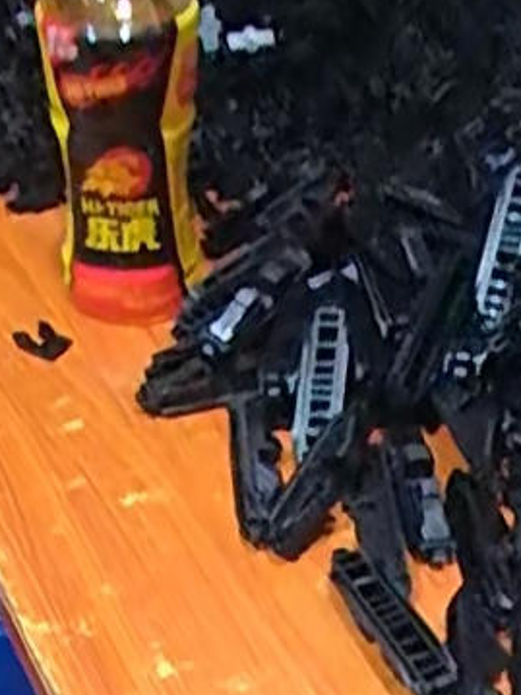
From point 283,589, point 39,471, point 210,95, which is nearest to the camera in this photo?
point 283,589

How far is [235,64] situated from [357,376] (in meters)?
0.256

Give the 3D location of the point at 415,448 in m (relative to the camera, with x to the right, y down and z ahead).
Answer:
(0.068, 0.045, 0.505)

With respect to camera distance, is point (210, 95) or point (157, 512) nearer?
point (157, 512)

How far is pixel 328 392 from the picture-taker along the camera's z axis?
514mm

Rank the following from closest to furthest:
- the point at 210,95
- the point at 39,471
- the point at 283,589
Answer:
the point at 283,589, the point at 39,471, the point at 210,95

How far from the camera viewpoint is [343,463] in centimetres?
48.1

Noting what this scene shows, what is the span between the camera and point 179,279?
585 millimetres

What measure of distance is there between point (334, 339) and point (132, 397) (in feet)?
0.321

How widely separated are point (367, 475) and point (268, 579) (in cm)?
6.4

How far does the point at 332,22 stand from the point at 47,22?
0.794ft

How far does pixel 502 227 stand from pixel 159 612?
24.0cm

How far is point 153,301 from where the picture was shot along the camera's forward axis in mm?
578

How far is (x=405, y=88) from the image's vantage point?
0.731 metres

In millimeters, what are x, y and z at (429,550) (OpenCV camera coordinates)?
(69, 83, 463)

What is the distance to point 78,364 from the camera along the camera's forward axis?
0.562 m

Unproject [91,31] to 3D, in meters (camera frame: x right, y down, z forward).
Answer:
(-0.075, -0.137, 0.523)

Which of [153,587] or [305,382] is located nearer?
[153,587]

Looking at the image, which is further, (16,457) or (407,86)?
(407,86)

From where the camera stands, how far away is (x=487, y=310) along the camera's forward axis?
52.8cm

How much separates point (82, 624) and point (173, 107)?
9.35 inches

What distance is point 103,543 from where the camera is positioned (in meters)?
0.469

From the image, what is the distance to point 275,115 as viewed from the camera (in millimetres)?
696
